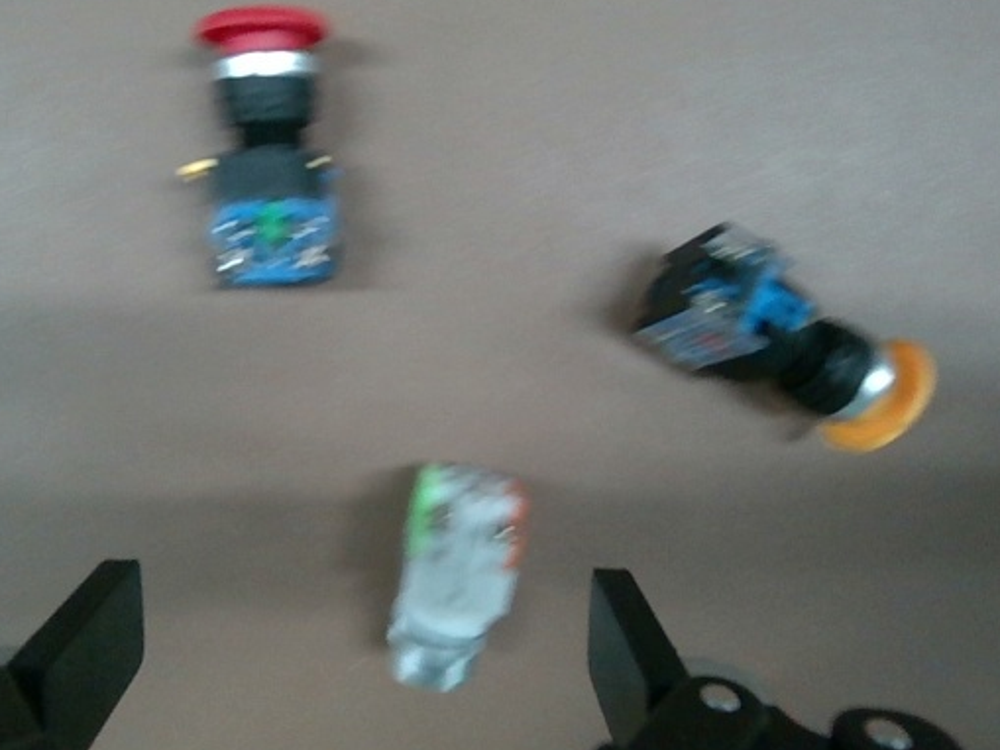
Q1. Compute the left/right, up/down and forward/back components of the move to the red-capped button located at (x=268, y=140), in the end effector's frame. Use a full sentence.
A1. It's 0.032 metres to the left, 0.110 metres up and 0.062 metres forward.

